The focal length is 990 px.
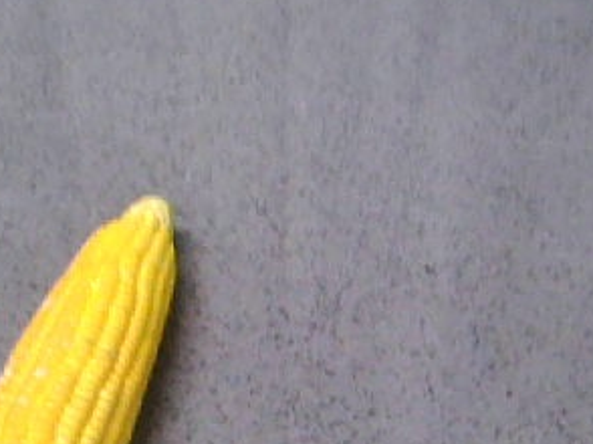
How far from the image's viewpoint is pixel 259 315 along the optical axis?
0.426 meters

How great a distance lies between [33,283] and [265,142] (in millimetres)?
150

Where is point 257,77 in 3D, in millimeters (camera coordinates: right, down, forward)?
(-23, -84, 576)

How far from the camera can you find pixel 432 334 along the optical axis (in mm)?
421

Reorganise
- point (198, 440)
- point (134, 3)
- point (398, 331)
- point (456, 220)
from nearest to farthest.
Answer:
point (198, 440)
point (398, 331)
point (456, 220)
point (134, 3)

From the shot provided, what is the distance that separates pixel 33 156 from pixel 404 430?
0.245m

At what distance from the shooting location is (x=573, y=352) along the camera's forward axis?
416 mm

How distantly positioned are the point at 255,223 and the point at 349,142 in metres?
0.084

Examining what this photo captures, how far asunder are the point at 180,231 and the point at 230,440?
123mm

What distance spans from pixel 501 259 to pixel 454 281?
2.8 cm

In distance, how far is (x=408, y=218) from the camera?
18.83 inches

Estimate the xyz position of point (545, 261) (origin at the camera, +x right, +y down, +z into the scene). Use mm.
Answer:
(113, 18, 458)

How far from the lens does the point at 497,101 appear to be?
1.838ft

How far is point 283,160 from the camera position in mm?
513

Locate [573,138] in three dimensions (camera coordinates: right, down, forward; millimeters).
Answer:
(147, -45, 534)

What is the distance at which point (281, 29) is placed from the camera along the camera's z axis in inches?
24.48

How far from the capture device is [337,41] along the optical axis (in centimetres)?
60.9

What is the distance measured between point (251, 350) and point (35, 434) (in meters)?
0.115

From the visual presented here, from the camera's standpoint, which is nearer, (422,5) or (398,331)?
(398,331)

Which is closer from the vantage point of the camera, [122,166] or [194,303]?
[194,303]

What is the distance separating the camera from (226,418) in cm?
38.5

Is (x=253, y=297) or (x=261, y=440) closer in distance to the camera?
(x=261, y=440)

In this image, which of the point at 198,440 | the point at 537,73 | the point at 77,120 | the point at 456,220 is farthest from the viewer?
the point at 537,73
